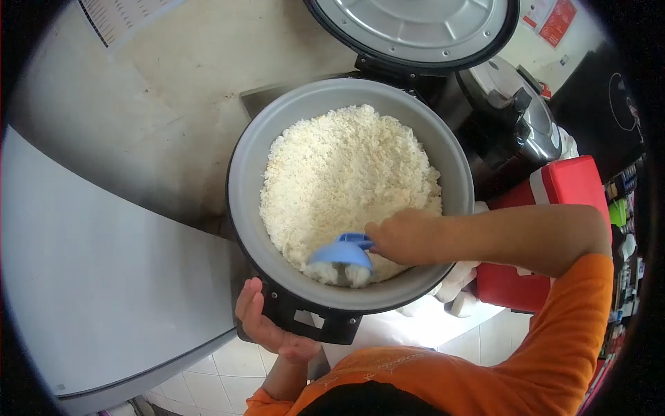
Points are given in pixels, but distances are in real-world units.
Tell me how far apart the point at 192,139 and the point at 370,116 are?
1.891 feet

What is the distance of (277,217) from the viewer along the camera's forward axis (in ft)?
1.134

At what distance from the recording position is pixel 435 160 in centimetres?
34.4

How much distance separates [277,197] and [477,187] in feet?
1.444

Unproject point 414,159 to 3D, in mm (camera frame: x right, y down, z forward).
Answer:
(155, -87, 339)

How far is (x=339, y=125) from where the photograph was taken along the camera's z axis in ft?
1.280

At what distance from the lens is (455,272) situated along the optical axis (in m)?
0.474

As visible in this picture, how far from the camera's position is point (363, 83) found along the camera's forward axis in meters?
0.322

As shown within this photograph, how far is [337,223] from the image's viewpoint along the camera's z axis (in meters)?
0.431

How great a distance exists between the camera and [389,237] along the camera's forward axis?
0.258 meters

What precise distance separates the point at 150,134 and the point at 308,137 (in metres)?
0.573

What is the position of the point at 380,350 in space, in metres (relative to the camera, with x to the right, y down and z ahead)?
(0.109, 0.272, 0.339)

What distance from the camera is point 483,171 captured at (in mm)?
376

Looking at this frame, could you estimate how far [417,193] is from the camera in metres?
0.337

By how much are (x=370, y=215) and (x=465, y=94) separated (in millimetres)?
350

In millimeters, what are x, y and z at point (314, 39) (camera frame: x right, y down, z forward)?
(-23, -394, 379)
